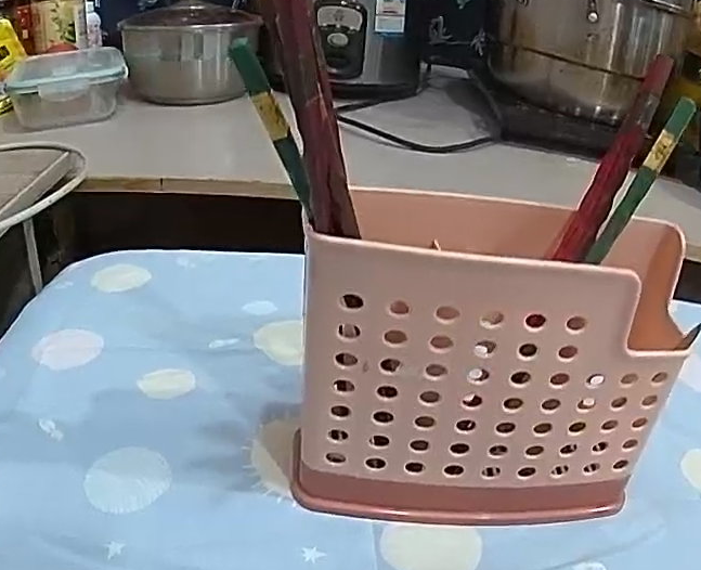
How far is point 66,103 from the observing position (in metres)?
0.712

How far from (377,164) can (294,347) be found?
0.958 ft

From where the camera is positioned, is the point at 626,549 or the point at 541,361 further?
the point at 626,549

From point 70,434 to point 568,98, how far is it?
0.694 m

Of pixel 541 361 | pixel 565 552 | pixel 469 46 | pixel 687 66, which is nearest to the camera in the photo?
pixel 541 361

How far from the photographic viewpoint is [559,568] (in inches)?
11.61

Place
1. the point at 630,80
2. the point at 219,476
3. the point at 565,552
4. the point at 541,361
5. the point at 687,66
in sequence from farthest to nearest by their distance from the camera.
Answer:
the point at 687,66 > the point at 630,80 > the point at 219,476 > the point at 565,552 > the point at 541,361

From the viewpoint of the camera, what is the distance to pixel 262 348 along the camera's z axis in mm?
433

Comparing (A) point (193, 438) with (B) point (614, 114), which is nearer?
(A) point (193, 438)

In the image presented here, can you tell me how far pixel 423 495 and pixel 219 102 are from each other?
660 mm

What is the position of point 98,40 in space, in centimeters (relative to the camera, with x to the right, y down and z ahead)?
(-38.3, -41.3, 97.8)

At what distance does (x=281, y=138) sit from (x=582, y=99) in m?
0.652

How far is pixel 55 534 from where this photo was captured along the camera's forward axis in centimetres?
28.2

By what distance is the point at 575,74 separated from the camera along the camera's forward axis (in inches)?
29.91

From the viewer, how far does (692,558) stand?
1.002 ft

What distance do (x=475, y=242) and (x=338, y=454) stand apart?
120 millimetres

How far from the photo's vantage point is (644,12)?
0.705m

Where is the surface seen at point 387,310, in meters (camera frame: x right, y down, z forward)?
(0.015, 0.010, 0.265)

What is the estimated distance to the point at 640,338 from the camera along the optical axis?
12.82 inches

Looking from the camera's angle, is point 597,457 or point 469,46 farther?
point 469,46

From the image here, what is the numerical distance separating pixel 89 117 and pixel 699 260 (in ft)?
2.260

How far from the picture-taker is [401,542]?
302 mm

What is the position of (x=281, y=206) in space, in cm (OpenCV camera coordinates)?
(-6.6, -7.8, 65.0)
